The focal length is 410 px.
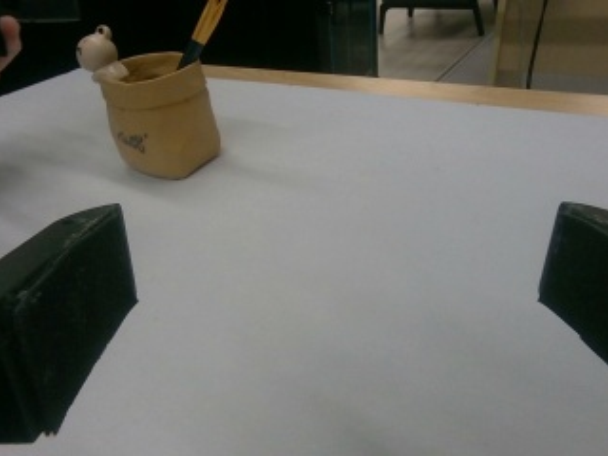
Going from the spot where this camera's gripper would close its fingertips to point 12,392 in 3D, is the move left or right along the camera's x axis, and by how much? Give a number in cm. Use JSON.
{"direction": "left", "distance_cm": 5.1}

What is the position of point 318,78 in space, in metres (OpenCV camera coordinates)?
(0.018, -0.191, 0.527)

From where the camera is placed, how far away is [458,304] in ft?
0.619

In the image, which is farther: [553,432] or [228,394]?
[228,394]

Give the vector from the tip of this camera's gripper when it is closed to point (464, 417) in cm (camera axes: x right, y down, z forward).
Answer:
(4.8, 6.2, 3.6)

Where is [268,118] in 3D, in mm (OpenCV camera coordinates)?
(-34, -105, 396)

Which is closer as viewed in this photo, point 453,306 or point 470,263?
point 453,306

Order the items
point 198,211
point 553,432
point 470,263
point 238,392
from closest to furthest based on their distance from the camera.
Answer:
point 553,432 → point 238,392 → point 470,263 → point 198,211

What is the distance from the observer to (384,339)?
18.0 centimetres

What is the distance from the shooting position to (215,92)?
1.566 ft

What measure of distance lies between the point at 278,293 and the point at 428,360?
7.9 cm

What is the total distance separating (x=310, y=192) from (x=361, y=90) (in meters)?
0.241

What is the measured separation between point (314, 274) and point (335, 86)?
1.095 ft

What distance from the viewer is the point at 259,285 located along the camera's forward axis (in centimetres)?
21.7

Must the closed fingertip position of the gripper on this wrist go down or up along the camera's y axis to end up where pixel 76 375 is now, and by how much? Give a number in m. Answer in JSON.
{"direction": "down", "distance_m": 0.019}

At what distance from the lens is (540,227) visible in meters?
0.223

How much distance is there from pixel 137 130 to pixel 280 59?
1397 mm

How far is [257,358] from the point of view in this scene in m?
0.181

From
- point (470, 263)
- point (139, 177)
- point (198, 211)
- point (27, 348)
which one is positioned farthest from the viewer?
point (139, 177)

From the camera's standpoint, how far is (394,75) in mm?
2522

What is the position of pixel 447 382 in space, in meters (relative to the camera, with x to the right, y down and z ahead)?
(0.056, 0.060, 0.159)

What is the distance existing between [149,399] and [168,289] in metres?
0.065

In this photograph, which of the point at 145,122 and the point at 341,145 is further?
the point at 341,145

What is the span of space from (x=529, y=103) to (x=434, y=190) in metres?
0.207

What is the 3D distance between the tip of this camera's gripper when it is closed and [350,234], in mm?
130

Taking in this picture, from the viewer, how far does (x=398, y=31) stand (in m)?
3.352

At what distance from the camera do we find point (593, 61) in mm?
1262
